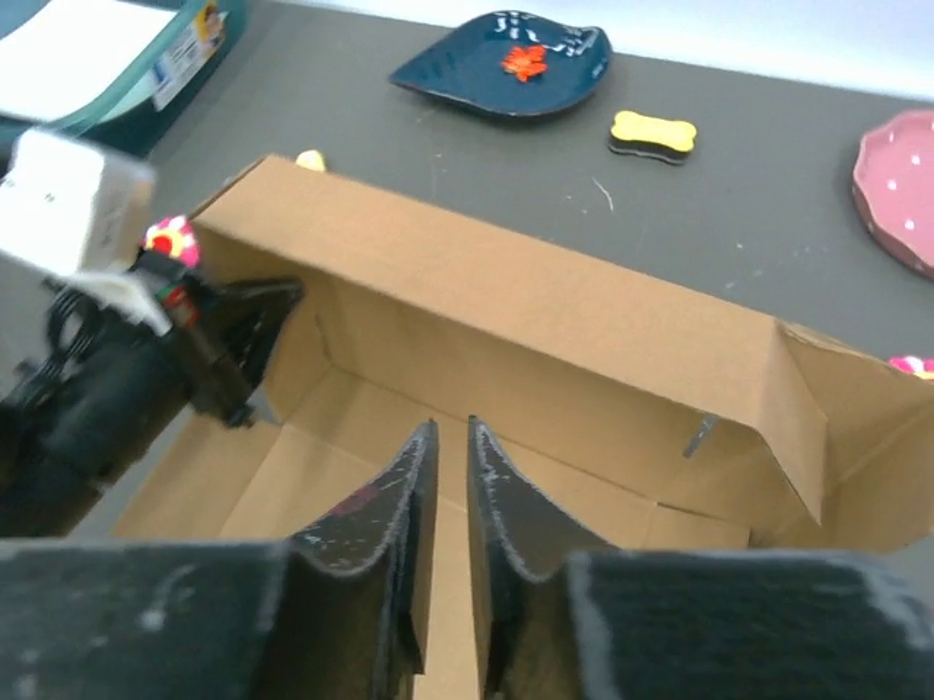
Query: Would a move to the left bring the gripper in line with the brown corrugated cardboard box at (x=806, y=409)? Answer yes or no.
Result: no
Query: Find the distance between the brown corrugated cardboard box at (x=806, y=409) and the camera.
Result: 25.9cm
